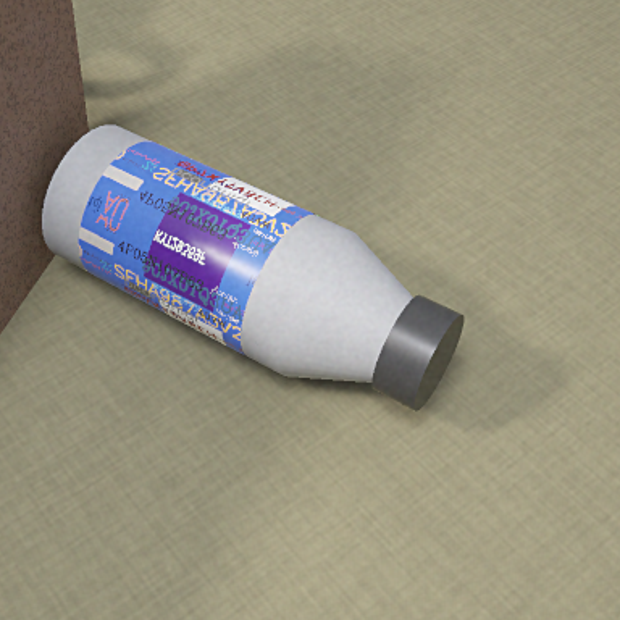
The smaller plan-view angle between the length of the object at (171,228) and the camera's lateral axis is 31 degrees.
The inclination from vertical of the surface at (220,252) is 53 degrees.
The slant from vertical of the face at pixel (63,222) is 21 degrees.
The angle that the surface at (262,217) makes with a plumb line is 87 degrees.
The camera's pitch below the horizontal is 49 degrees.
